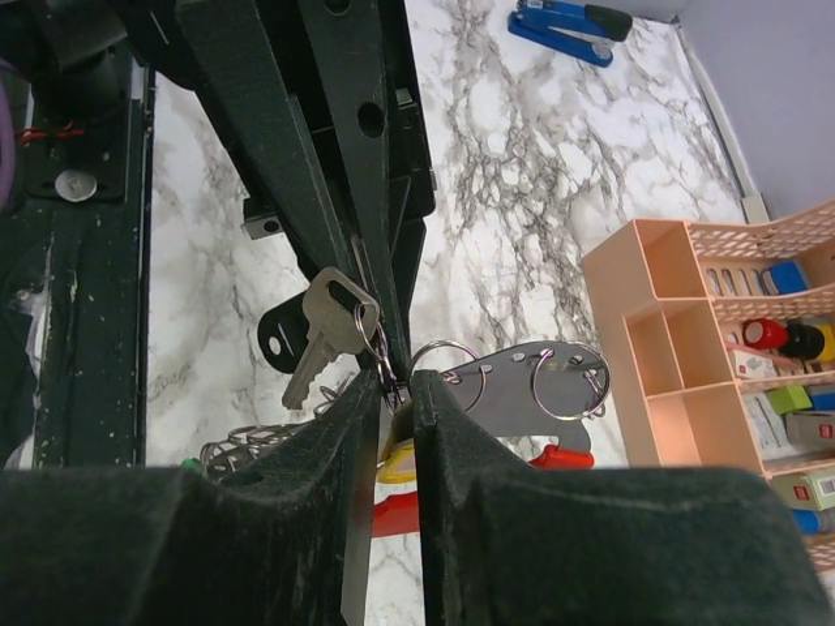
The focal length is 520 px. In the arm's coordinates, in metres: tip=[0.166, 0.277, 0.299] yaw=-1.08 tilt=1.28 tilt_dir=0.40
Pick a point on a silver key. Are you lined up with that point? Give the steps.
Silver key: at (332, 335)
Spot straight below the gripper: (390, 384)
Gap right in the image ≈ -0.019 m
Gap up in the image ≈ 0.013 m
Image right, in the arm's axes = (cos(yaw), sin(yaw)) = (cos(-1.08), sin(-1.08)) = (0.471, -0.882)
Image up, in the arm's axes = (-sin(yaw), cos(yaw)) = (0.882, 0.471)
Move = gap right × image right + gap up × image up = -0.019 × (0.471, -0.882) + 0.013 × (0.882, 0.471) = (0.003, 0.023) m
Goal = tip + move = (0.166, 0.277) + (0.003, 0.023) = (0.169, 0.300) m
Distance to move = √(0.003² + 0.023²) = 0.023 m
Lined up (within 0.02 m)? 0.023 ≥ 0.02, so no
